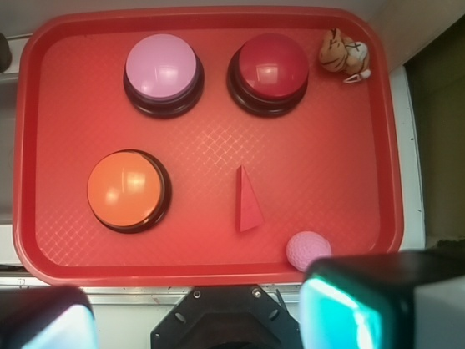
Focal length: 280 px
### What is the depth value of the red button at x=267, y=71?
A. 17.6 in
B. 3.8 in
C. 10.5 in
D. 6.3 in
C.

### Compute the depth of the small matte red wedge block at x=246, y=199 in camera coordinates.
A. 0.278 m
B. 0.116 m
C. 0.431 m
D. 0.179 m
A.

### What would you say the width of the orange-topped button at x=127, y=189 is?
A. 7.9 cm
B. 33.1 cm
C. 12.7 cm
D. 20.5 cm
A.

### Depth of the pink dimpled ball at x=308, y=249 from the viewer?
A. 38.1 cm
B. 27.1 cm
B.

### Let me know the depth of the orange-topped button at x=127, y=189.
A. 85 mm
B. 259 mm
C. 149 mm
B.

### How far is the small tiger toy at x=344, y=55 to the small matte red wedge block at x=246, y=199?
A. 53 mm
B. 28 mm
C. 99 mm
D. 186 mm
D.

